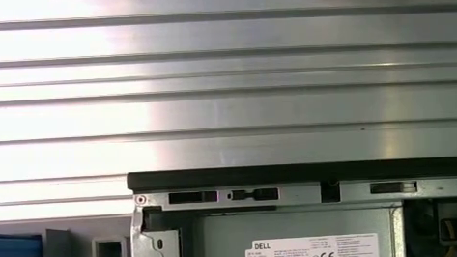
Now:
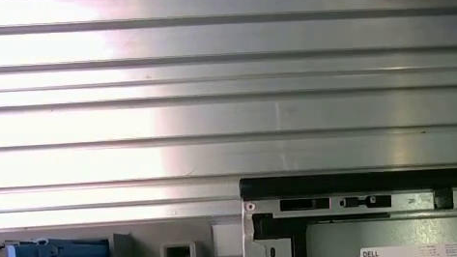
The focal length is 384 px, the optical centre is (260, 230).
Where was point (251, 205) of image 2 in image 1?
[141, 198]
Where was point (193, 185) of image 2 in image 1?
hidden
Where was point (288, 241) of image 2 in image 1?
[175, 232]
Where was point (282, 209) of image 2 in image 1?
[171, 202]
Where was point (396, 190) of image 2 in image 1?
[282, 183]
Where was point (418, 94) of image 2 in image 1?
[355, 91]
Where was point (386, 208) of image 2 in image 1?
[274, 200]
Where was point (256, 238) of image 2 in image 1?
[144, 230]
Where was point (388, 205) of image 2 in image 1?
[275, 198]
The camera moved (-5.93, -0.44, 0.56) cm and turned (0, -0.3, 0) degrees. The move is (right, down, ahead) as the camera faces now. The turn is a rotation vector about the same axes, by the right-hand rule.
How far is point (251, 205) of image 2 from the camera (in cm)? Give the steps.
Match in image 1: (141, 198)
Lens distortion: small
Corrected for the turn = (141, 198) rotated by (0, 0.3, 0) degrees = (143, 198)
Disparity in x = 143 - 251 = -108 px
Pixels from centre = 143 - 260 = -117 px
Depth = (focal length × move right - pixels from centre × move ahead) / disparity = (384 × (-5.93) - (-117) × 0.56) / (-108) = (-2277.12 - (-65.52)) / (-108) = -2211.6 / (-108) = 20.5 cm
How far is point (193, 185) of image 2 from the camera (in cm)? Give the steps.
Match in image 1: hidden, so can't triangulate
Depth by eye ≈ 37.2 cm
